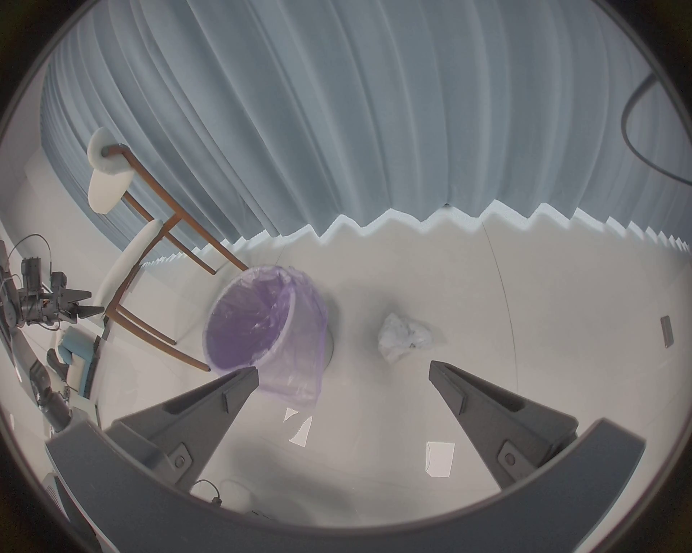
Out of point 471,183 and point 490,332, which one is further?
point 471,183

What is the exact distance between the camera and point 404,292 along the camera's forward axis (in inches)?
19.85

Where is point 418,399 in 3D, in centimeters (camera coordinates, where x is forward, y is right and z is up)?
(34.1, 15.9, -26.6)

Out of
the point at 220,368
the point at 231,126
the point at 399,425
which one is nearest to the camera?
the point at 220,368

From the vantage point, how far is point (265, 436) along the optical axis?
0.375 m

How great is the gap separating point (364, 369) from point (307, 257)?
0.474 metres

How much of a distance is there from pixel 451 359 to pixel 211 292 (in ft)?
3.376

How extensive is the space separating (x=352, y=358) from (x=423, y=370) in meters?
0.175

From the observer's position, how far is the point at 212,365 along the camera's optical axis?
26.5cm

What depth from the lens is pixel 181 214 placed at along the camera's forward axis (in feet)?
1.561

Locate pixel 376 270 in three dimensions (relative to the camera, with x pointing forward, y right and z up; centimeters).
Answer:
(57.9, 10.0, 2.0)

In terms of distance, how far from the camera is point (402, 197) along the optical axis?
23.57 inches

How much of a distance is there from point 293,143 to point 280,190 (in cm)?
20.6

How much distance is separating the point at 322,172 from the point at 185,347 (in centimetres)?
96.7

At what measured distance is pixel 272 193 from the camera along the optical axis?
25.97 inches

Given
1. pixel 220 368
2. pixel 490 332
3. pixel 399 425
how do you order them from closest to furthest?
pixel 220 368, pixel 399 425, pixel 490 332

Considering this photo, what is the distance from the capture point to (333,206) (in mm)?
730

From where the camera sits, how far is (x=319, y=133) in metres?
0.469

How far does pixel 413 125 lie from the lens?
14.27 inches

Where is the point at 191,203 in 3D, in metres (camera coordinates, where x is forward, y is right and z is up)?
(0.801, -0.842, 0.400)

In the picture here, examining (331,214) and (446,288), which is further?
(331,214)

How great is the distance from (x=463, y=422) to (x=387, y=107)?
1.939 ft

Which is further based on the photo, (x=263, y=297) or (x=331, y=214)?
(x=331, y=214)
